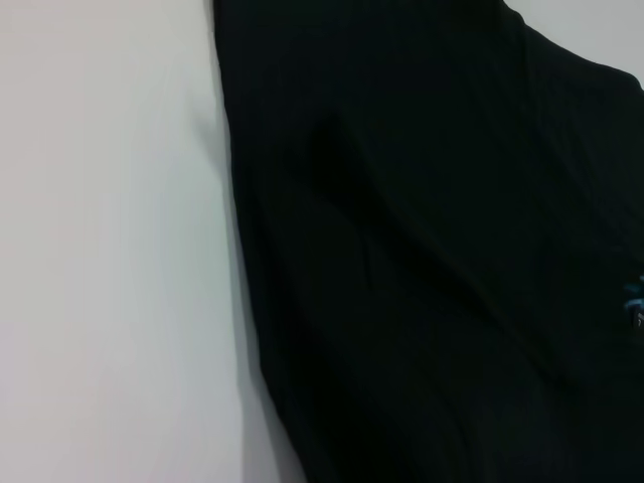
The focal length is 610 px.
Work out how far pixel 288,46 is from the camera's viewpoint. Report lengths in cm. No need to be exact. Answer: about 31 cm
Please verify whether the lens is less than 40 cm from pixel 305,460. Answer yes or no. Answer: yes
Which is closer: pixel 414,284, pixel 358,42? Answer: pixel 414,284
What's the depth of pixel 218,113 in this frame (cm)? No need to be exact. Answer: about 26 cm
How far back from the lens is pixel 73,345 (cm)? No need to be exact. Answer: about 17 cm
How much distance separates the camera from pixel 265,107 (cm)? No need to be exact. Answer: about 28 cm
